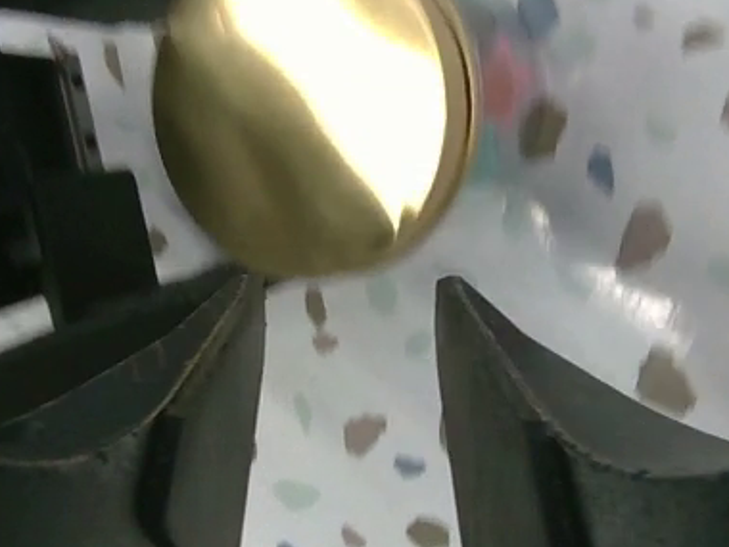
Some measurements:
What's the sideways correction so the jaws line up with the gold lid seen at 315,108 (inches)? Answer: Left 0.3 inches
gripper pushed 2.4 inches where it points... still short of the gold lid seen at 315,108? Answer: No
